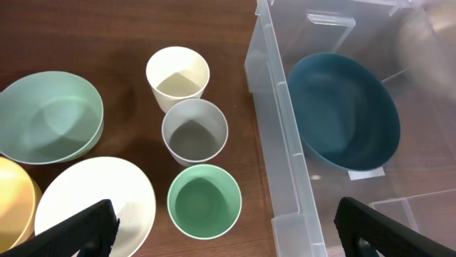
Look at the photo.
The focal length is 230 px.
Suppose the white plate at (98, 180) and a cup placed at the exact middle of the image trade positions. Which way does the white plate at (98, 180) travel, left or right?
Answer:
Right.
If the robot was trying to centre the yellow dish at (13, 207), did its aim overshoot to the left?
Answer:
No.
